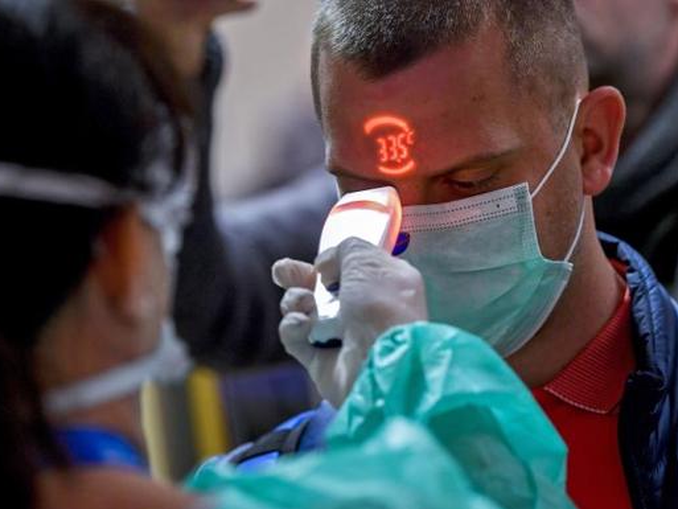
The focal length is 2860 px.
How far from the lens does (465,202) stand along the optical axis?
4330 millimetres

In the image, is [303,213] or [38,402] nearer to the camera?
[38,402]

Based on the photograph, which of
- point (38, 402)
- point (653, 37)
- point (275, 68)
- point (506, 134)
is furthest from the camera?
point (275, 68)

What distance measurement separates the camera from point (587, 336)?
4.59 meters

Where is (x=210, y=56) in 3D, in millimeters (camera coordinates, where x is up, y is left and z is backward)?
(475, 307, -6857)

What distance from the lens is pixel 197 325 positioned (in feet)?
24.2

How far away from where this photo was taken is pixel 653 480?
416cm

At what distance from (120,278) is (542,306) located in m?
1.82

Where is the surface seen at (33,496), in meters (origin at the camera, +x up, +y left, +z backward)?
(-0.21, 0.27, -2.54)

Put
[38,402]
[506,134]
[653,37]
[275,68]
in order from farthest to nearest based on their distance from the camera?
[275,68], [653,37], [506,134], [38,402]

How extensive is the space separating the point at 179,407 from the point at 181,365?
660 cm

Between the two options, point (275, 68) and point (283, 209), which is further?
point (275, 68)

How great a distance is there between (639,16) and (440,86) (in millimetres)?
3376

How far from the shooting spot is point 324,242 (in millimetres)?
4016

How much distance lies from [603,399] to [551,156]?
388 millimetres

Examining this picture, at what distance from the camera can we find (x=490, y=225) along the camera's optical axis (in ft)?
14.3

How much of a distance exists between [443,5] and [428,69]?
0.12 m

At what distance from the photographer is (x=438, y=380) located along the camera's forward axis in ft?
10.9

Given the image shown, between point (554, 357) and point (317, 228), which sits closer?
point (554, 357)

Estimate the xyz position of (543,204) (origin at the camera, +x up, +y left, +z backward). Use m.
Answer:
(0.08, -0.32, -4.45)

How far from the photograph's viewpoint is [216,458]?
14.5 ft

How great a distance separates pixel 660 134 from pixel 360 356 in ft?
13.0

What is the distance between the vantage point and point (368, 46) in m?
4.46
